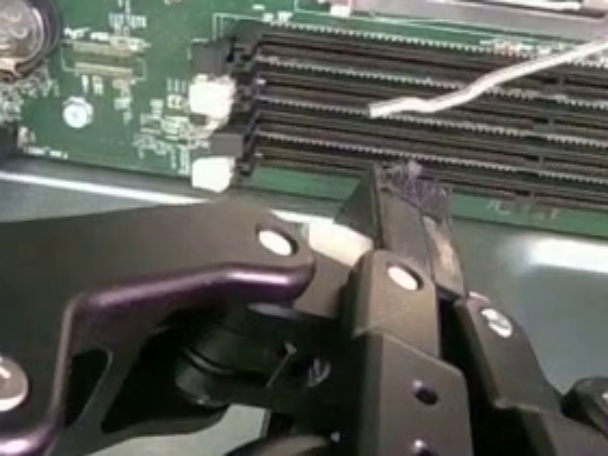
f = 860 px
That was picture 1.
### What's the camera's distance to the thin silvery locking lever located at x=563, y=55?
0.195 m

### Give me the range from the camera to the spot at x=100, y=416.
0.099 m

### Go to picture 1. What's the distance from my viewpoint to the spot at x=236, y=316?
0.107 m

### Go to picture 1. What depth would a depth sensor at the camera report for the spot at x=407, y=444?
0.081 m

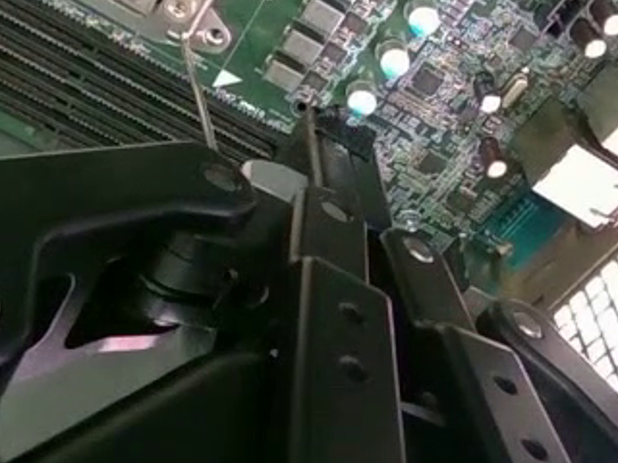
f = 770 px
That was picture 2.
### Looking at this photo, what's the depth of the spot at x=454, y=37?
0.211 m

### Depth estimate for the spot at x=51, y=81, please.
0.221 m

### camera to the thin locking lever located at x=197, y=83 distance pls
0.218 m

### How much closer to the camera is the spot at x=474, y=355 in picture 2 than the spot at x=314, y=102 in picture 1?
0.115 m

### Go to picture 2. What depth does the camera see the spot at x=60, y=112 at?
0.227 m

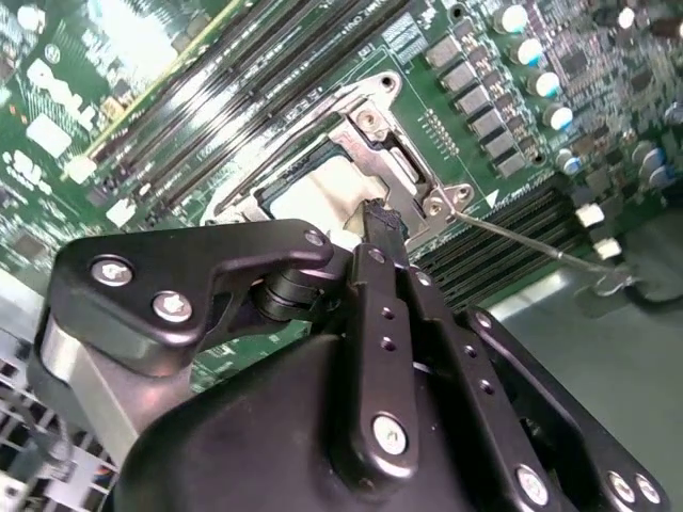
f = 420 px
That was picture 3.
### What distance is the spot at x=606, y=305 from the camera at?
0.177 m

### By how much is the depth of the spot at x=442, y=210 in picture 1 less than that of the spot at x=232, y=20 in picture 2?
0.058 m

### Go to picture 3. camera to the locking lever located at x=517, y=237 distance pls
0.181 m

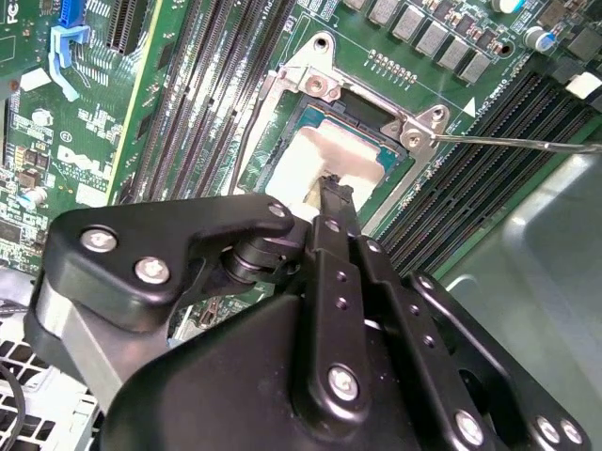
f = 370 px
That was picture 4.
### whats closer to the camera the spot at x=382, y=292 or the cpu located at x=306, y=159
the spot at x=382, y=292

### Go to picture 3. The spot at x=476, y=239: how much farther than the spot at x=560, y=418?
0.091 m

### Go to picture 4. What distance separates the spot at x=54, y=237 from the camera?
0.067 m

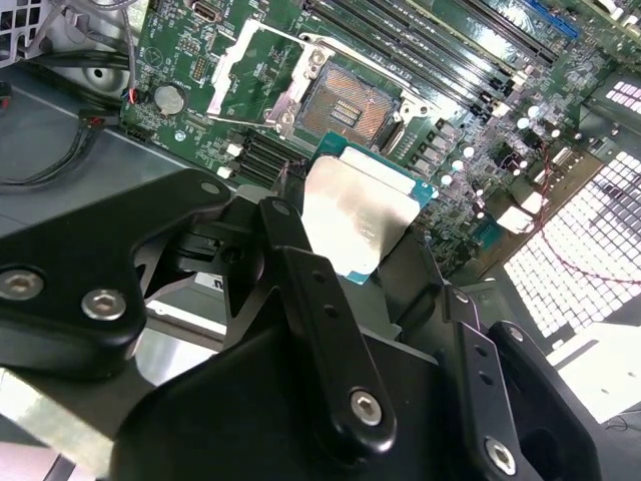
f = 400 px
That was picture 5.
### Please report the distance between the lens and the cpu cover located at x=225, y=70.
0.217 m

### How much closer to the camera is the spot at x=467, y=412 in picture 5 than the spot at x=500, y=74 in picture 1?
0.122 m

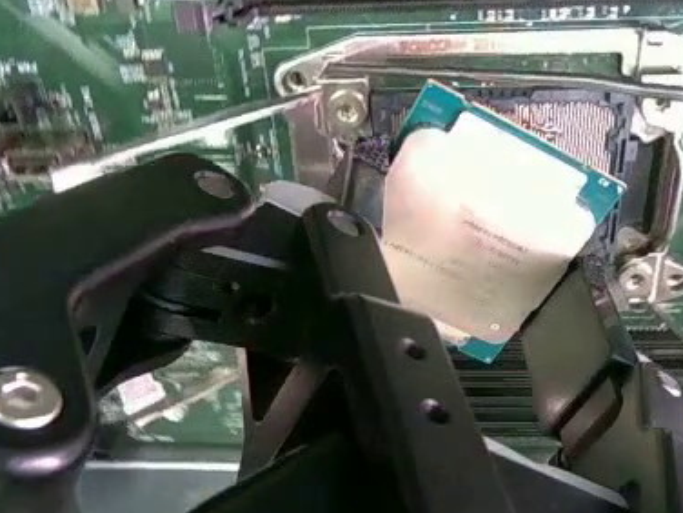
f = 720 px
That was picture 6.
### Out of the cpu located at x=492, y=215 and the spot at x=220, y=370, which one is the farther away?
the spot at x=220, y=370

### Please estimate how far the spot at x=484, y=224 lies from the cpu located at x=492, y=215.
0.003 m

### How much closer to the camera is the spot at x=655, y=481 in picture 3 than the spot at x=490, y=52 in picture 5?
0.169 m

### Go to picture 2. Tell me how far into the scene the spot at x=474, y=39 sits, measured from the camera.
0.211 m

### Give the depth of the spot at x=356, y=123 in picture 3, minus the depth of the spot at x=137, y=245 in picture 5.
0.080 m

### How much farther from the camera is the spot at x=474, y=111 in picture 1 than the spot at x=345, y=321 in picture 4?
0.129 m

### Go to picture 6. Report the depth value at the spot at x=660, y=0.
0.146 m

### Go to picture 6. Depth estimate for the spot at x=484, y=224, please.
0.145 m

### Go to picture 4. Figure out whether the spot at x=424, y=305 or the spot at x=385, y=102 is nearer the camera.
the spot at x=424, y=305

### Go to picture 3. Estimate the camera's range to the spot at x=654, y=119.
0.162 m

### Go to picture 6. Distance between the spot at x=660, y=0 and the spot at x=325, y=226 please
0.091 m

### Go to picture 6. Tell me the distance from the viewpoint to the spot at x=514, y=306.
0.152 m

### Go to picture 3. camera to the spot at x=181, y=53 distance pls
0.145 m

